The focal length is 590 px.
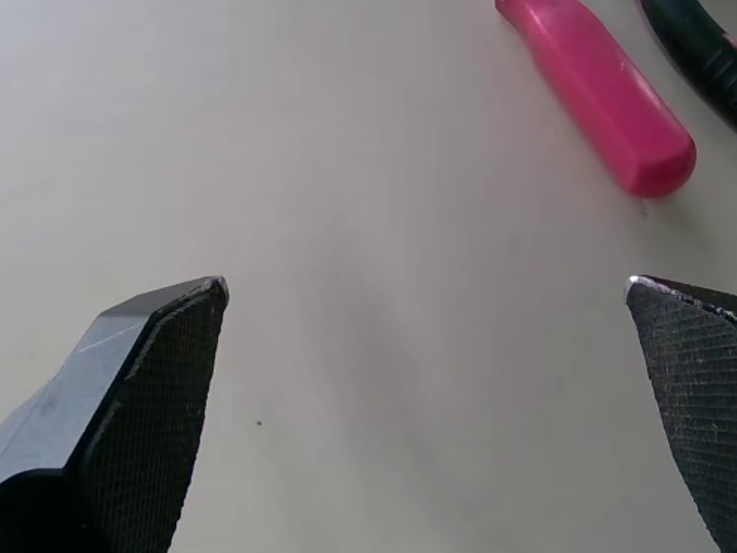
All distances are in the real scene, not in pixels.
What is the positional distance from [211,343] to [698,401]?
2.84 inches

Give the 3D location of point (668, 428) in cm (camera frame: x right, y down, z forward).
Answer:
(4.6, 2.3, 9.0)

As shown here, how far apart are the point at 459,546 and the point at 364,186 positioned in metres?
0.099

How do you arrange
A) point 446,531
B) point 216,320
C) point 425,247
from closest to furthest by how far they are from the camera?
point 216,320, point 446,531, point 425,247

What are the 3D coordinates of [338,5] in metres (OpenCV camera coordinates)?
(-0.010, -0.093, 0.197)

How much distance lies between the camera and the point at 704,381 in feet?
0.261

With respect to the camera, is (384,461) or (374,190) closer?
(384,461)

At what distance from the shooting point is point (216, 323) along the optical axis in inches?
3.82

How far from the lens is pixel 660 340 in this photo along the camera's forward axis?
93 mm

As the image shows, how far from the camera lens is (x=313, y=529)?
0.142 meters

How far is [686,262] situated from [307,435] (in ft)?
0.380

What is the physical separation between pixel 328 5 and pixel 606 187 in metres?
0.110

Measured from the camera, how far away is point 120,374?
6.5 cm

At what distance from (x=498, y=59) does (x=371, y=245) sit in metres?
0.075

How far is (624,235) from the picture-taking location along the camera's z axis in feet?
0.556

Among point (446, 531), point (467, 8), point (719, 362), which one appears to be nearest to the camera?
point (719, 362)

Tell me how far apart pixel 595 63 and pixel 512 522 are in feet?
0.414

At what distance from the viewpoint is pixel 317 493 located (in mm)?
145

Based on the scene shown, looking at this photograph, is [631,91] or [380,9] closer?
[631,91]

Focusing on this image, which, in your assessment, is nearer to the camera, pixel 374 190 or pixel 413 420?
pixel 413 420

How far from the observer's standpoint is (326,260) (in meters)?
0.168

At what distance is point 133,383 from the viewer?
2.59 inches

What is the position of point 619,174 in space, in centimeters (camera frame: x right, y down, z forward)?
(7.0, -2.9, 16.3)
